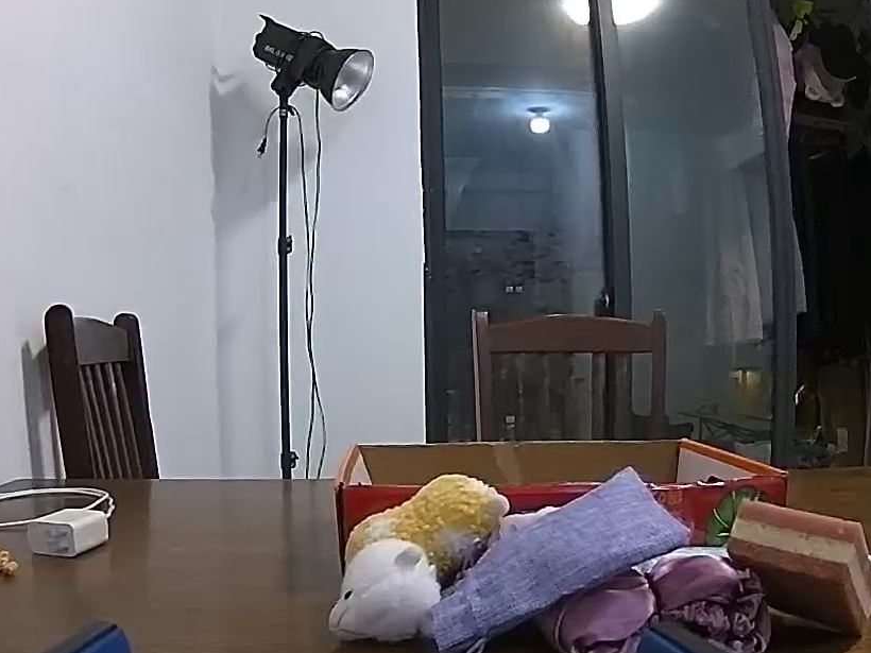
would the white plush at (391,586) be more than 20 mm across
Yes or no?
yes

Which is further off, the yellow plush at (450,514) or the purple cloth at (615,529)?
the yellow plush

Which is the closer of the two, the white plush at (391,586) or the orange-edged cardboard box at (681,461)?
the white plush

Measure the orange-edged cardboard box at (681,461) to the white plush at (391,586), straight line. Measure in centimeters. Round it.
42 cm

